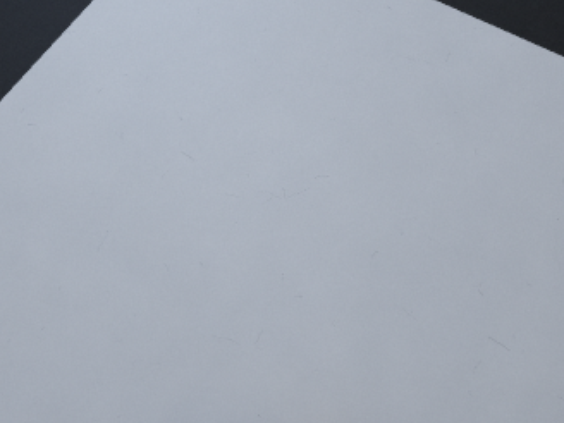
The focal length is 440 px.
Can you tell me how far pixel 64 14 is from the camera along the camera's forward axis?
1314 mm

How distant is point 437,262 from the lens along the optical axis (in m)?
0.244

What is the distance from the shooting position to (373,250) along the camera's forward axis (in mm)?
251

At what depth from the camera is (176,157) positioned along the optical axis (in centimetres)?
28.9

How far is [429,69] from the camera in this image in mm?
291

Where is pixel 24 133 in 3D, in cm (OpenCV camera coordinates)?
(-16.9, -5.0, 30.9)

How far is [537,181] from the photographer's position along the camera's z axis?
0.836 feet

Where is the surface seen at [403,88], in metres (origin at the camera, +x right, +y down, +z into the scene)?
(0.078, -0.078, 0.288)

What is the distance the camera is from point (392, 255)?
24.8 centimetres

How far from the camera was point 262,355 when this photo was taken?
236 millimetres

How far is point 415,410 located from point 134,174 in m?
0.216

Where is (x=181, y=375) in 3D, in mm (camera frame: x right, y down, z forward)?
(-55, 90, 237)

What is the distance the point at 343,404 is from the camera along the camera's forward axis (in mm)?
221
